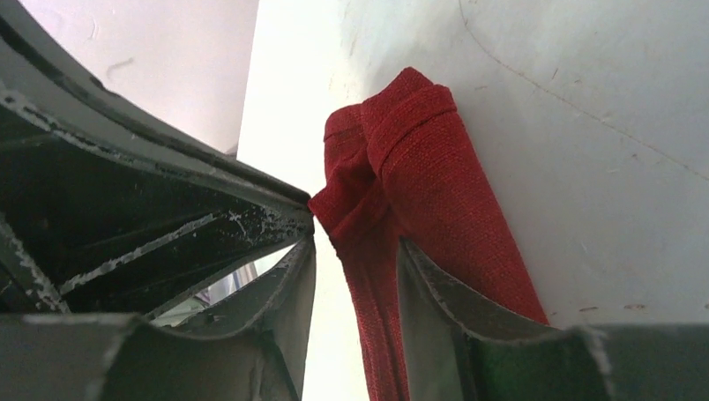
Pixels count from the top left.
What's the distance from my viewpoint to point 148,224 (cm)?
I'd say 11.3 cm.
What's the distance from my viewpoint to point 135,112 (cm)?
I'd say 11.9 cm.
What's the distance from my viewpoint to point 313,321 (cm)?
I'd say 26.1 cm.
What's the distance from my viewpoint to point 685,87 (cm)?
I'd say 7.5 cm.
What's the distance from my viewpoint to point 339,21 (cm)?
I'd say 20.3 cm.
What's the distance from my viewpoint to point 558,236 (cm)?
I'd say 10.1 cm.
